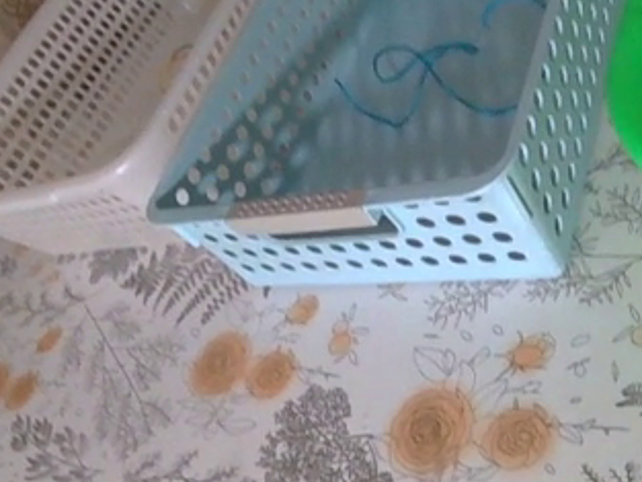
Which is at a greater distance from the camera, the spot at pixel (565, 148) or the spot at pixel (257, 247)? Answer in a sentence.
I'd go with the spot at pixel (257, 247).

Can you see whether the spot at pixel (29, 138) or the spot at pixel (411, 115) is farther from the camera? Answer in a sentence.
The spot at pixel (29, 138), it's more distant.

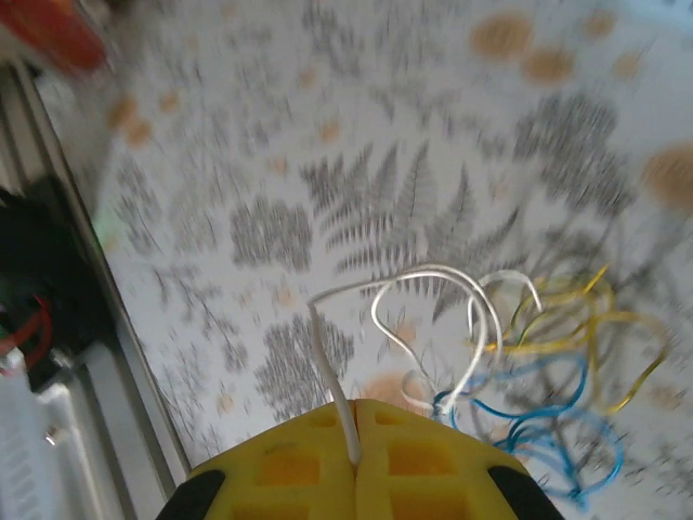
Which is at a greater distance from the camera, the spot at pixel (554, 226) or the spot at pixel (118, 180)? Answer in a sentence.
I'd go with the spot at pixel (118, 180).

Can you see whether the spot at pixel (67, 395) or the spot at pixel (496, 427) is farther from the camera? Answer in a sentence.
The spot at pixel (67, 395), it's more distant.

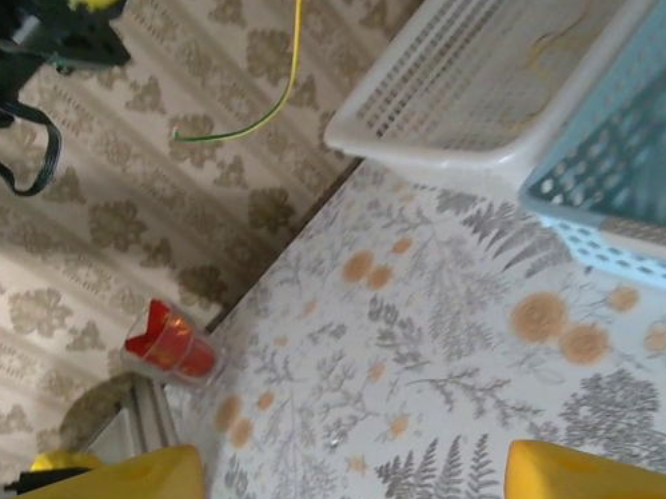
Which is at a greater distance from the camera, the spot at pixel (651, 43) or the spot at pixel (518, 111)? Answer in a sentence.
I'd go with the spot at pixel (518, 111).

Can you see whether the spot at pixel (26, 183) or the spot at pixel (449, 410) is farther from the camera? Answer in a sentence.
The spot at pixel (26, 183), it's more distant.

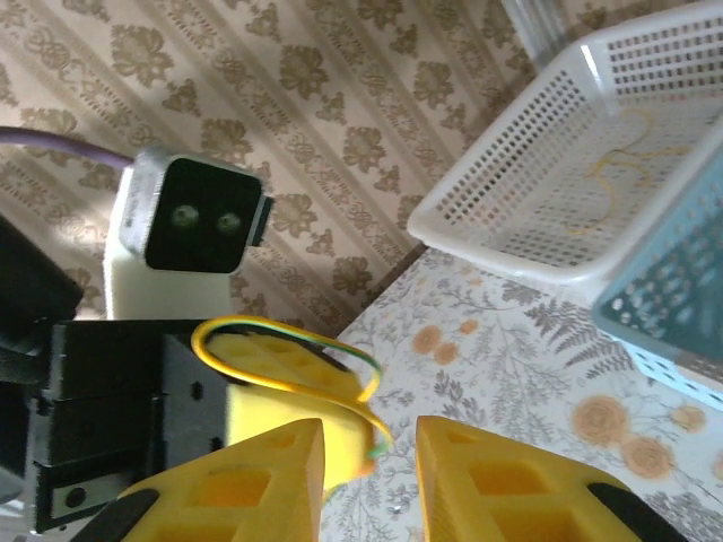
Which is at a greater distance from the camera, the spot at pixel (252, 488) or the spot at pixel (88, 93)? Answer in a sentence.
I'd go with the spot at pixel (88, 93).

Can you see whether the spot at pixel (59, 475) or the spot at pixel (341, 76) is farther from the camera? Answer in a sentence.
The spot at pixel (341, 76), it's more distant.

